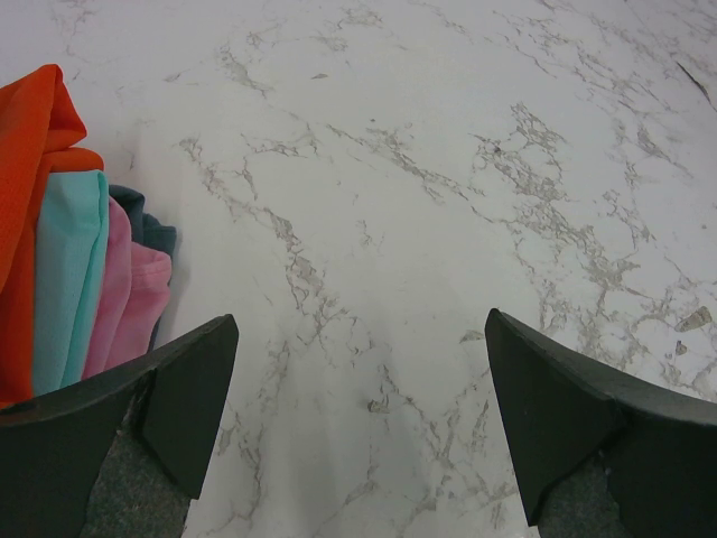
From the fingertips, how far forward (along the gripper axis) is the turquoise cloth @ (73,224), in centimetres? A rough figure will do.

I'd say 5 centimetres.

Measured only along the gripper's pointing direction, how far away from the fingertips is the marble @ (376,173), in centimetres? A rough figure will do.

Roughly 15 centimetres ahead of the tips.

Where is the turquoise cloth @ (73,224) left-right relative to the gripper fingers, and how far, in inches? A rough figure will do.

Around 5 inches to the left.

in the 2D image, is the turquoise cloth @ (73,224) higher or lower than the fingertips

In the 2D image, the turquoise cloth @ (73,224) appears higher than the fingertips.

